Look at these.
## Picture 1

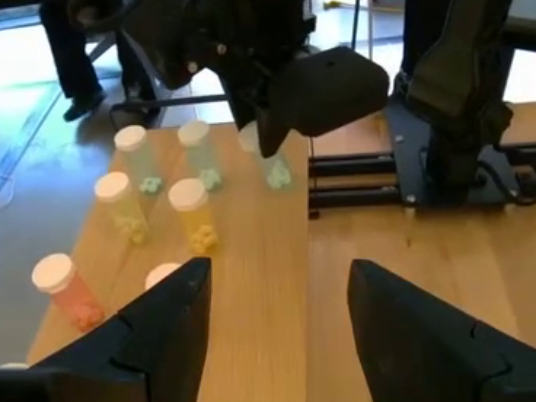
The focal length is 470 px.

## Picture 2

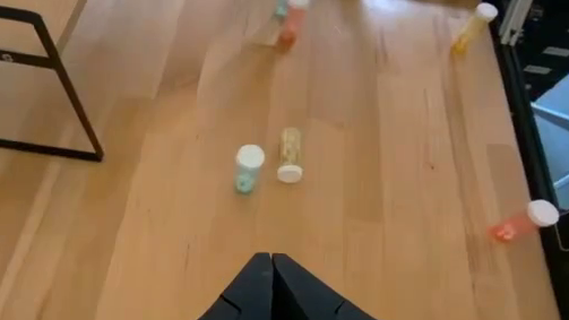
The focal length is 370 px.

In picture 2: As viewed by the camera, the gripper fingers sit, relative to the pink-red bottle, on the left.
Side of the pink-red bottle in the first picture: left.
